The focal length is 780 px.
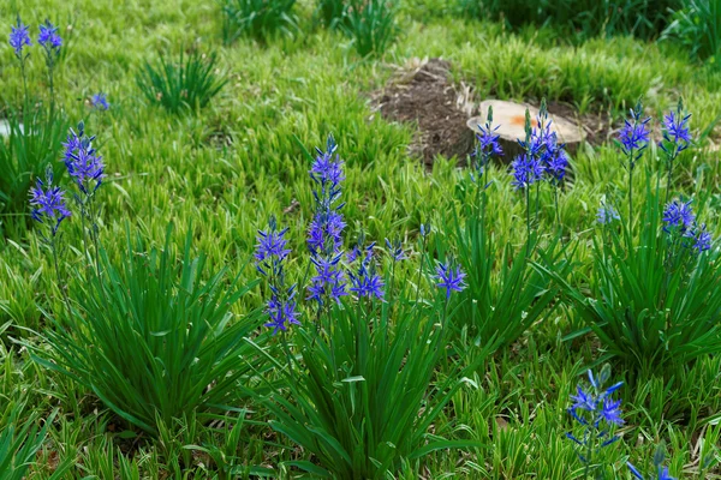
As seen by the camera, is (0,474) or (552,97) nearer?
(0,474)

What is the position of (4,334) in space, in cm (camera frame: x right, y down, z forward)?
(-128, 34, 279)

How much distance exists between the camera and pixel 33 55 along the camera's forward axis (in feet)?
17.3

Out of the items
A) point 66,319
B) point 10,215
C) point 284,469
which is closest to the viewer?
point 284,469

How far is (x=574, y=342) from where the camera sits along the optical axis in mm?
2754

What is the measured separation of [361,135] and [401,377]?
2099mm

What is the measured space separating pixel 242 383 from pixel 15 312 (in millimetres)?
996

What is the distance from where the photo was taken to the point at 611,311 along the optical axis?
8.27 feet

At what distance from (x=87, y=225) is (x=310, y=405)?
63.6 inches

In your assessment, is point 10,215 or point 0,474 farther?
point 10,215

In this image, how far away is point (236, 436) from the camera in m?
2.20

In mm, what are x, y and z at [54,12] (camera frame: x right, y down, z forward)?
(-2296, -1710, 5828)

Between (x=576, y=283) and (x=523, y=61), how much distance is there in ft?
7.09

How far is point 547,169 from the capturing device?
265 cm

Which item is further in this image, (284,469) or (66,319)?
(66,319)

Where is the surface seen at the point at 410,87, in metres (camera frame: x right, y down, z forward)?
(0.30, -0.92, 4.67)

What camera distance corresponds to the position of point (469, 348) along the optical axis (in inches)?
97.2

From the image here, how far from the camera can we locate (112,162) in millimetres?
3896

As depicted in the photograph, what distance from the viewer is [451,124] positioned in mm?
4309

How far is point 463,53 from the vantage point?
491cm

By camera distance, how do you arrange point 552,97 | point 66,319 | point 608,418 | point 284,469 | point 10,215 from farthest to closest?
point 552,97 → point 10,215 → point 66,319 → point 284,469 → point 608,418

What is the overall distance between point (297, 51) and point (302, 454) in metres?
3.69

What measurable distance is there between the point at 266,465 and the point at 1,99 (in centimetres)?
345
